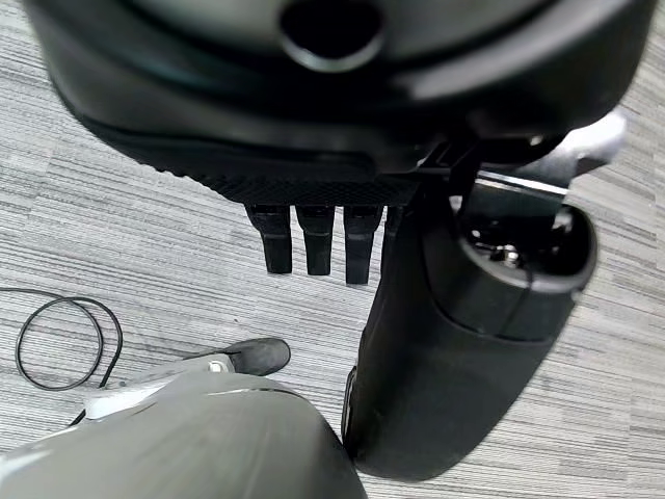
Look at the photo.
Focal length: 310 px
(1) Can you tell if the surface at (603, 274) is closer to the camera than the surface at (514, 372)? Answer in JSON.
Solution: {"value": false}
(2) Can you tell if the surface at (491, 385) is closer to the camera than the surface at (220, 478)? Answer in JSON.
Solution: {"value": true}
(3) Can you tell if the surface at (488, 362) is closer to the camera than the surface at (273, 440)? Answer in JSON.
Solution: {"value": true}
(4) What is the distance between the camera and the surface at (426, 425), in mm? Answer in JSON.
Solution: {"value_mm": 75}
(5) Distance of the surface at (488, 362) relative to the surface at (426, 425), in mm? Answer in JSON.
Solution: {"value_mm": 26}
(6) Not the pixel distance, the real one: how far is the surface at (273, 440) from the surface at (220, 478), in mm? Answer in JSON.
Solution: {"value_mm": 23}
